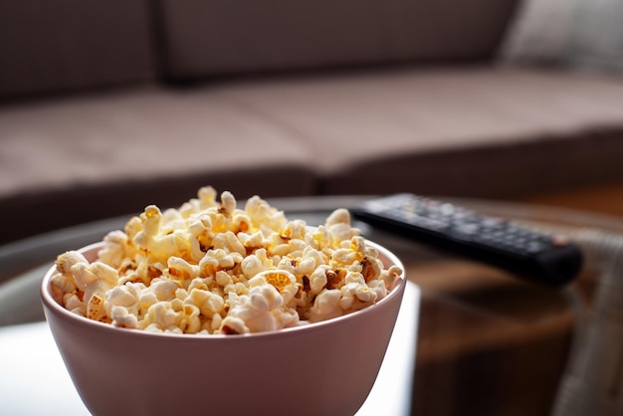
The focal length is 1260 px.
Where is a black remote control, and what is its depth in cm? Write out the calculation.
Position in the image: (477, 237)
Endpoints: (351, 209), (580, 267)
Apparent size = √((580 - 351)² + (267 - 209)²) = 236 px
Real size ≈ 15.1 cm
Depth = focal length · real size / apparent size = 1260 · 15.1 / 236 = 80.6 cm
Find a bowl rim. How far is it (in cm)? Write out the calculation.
Position in the image: (219, 337)
Endpoints: (46, 313), (401, 296)
Apparent size = √((401 - 46)² + (313 - 296)²) = 355 px
Real size ≈ 15.1 cm
Depth = focal length · real size / apparent size = 1260 · 15.1 / 355 = 53.6 cm
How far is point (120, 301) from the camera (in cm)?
52.7
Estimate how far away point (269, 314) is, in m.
0.513
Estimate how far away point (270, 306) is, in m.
0.511
